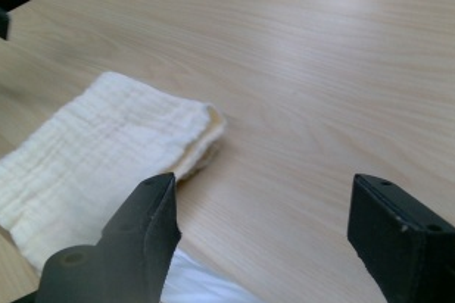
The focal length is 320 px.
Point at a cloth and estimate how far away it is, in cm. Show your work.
Location: (92, 164)
Edge pixels: (10, 234), (180, 98)
Span in pixels = √((180 − 10)² + (234 − 98)²) = 218 px
True span ≈ 14.7 cm
Depth = focal length × true span / span in pixels = 320 × 14.7 / 218 = 21.6 cm
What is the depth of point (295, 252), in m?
0.175
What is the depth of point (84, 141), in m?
0.233
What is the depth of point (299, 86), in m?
0.262
